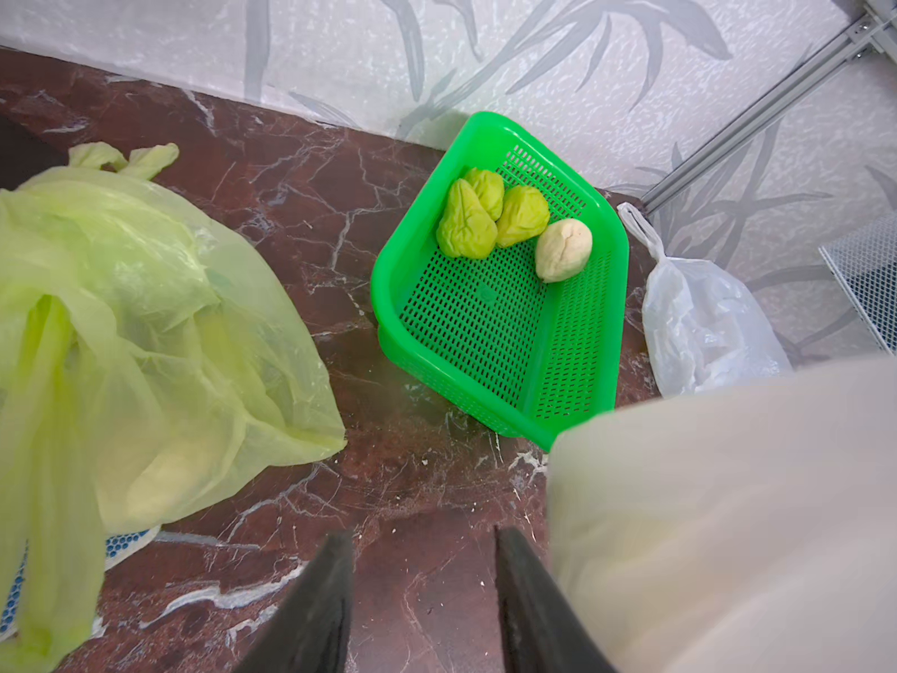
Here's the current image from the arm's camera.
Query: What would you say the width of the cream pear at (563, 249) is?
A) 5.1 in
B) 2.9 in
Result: B
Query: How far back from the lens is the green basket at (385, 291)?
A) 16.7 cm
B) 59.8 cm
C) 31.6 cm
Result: C
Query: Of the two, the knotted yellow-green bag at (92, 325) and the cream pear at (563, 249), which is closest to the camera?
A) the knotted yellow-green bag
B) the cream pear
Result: A
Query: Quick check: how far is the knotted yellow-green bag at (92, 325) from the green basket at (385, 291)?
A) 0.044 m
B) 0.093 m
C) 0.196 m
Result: C
